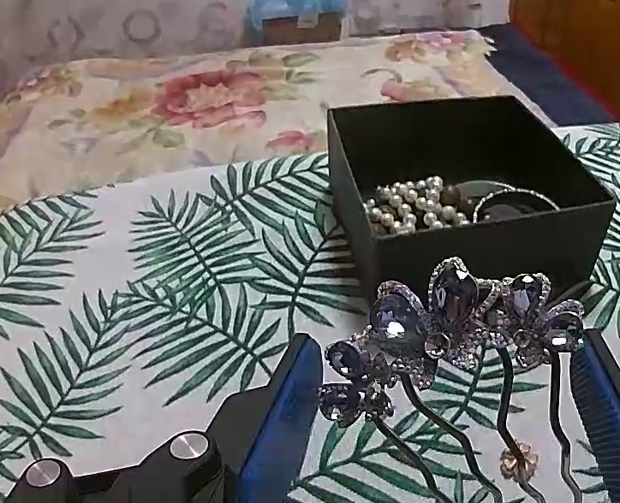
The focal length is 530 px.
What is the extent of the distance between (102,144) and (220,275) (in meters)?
0.831

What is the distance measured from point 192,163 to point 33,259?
0.639 m

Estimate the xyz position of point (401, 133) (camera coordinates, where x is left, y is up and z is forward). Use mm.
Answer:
(-57, 75, 325)

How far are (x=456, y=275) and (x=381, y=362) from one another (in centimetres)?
2.5

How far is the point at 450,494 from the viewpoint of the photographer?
0.188 m

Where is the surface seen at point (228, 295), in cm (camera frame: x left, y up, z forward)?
(4.4, -2.4, 28.2)

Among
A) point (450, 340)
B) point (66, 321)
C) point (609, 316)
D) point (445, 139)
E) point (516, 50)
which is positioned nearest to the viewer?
point (450, 340)

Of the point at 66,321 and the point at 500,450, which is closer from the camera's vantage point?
the point at 500,450

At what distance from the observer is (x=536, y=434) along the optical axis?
0.201 meters

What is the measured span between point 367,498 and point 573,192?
0.196 m

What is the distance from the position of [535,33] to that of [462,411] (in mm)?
2178

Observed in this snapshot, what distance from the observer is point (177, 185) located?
357 millimetres

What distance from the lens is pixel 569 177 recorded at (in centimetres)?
26.8

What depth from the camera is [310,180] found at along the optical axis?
35.2 cm

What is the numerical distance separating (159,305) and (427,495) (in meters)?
0.167

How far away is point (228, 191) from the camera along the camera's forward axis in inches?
13.69

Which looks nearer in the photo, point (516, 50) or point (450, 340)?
point (450, 340)

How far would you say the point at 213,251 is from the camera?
30.9cm

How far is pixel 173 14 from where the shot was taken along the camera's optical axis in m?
1.888

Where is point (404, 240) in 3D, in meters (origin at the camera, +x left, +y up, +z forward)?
(-0.040, 0.005, 0.222)

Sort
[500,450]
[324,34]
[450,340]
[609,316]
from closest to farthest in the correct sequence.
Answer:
1. [450,340]
2. [500,450]
3. [609,316]
4. [324,34]

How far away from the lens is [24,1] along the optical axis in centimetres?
170.3

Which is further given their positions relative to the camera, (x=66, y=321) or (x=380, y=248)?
(x=66, y=321)
